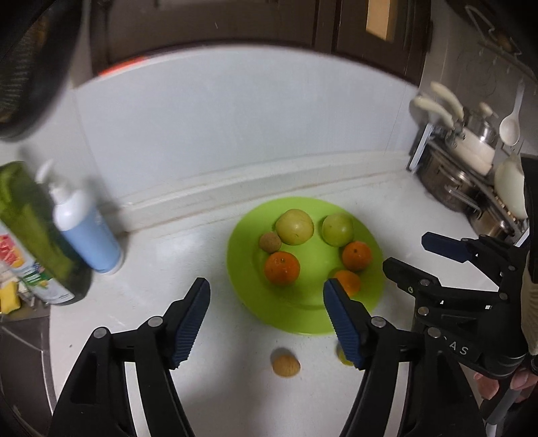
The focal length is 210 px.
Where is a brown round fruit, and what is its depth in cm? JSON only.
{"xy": [269, 243], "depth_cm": 26.9}
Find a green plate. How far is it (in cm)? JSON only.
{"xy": [294, 308], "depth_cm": 22.5}
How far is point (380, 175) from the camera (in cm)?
45.5
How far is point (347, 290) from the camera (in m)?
0.224
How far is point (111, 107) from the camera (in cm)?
16.7
